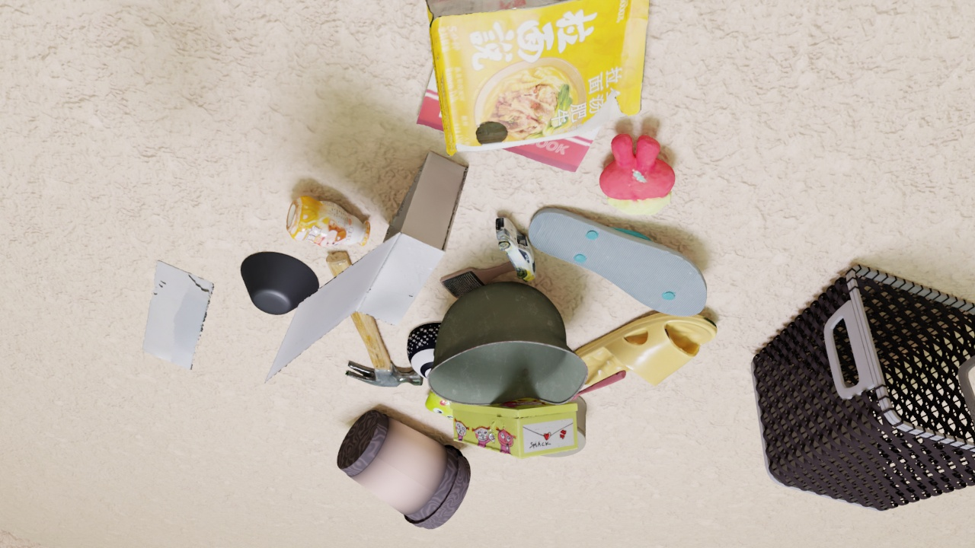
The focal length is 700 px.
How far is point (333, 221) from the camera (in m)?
0.924
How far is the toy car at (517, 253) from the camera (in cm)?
96.8
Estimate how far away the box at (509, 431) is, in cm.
117.1
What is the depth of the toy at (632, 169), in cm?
85.7
